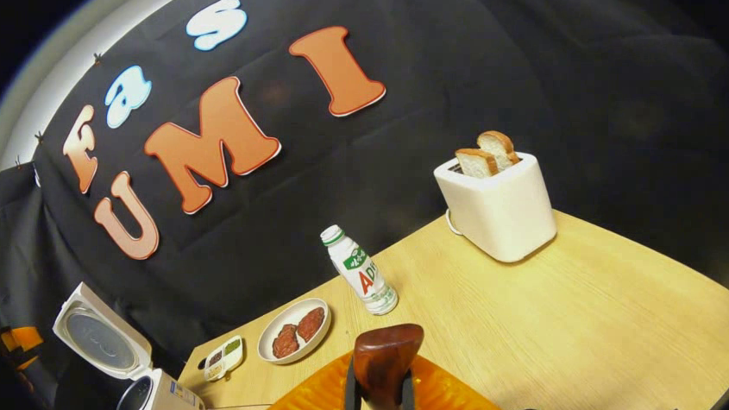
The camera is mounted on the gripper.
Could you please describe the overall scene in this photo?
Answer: A tabletop is set with several kitchen and food items, including a toaster holding bread, a bottle, a bowl of browned patties, a divided dish and an open-lidded appliance. Behind it hangs a dark cloth decorated with large cut-out letters. The view is tilted, and part of the gripper shows at the bottom, holding a dark brown object.
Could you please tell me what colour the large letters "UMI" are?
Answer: The letters "UMI" are orange.
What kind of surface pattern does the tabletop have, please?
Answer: A light wood grain
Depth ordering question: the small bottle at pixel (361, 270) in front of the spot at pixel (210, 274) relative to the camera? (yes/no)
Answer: yes
